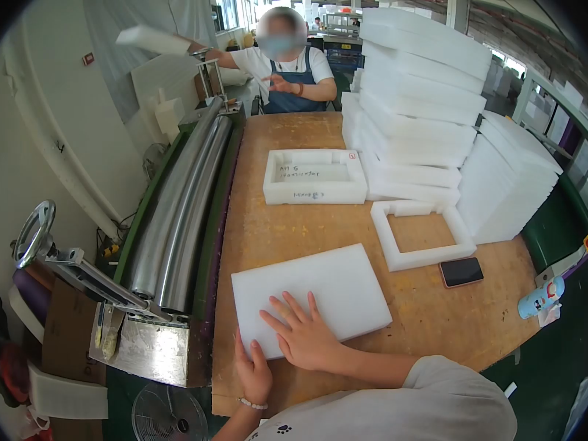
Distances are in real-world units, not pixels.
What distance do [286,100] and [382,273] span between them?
36.56 inches

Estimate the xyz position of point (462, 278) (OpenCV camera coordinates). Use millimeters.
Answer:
(746, 240, 768)

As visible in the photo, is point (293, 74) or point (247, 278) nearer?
point (247, 278)

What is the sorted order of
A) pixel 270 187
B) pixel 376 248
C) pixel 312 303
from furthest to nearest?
pixel 270 187 > pixel 376 248 > pixel 312 303

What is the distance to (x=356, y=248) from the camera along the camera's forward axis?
499 mm

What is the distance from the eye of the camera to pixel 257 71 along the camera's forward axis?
936 millimetres

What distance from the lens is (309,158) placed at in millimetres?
741

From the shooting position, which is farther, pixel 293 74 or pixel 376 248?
pixel 293 74

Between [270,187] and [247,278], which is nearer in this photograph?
[247,278]

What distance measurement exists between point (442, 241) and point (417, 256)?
155mm

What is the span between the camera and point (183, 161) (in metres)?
0.526

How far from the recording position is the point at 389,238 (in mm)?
545

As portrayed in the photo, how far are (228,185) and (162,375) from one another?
0.584m

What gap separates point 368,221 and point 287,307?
0.359 metres

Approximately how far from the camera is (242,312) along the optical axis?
0.418 metres

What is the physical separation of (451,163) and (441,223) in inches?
7.70

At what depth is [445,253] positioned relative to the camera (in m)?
0.521

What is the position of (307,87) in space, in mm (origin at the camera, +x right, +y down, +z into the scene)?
(70, -655, 970)

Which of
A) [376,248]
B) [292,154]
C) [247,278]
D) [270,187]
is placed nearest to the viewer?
[247,278]

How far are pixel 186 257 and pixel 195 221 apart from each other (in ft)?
0.357

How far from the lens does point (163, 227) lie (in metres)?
0.402

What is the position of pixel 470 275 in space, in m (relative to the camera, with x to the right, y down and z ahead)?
(0.790, 0.227, 0.752)

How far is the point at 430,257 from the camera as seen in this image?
20.15 inches
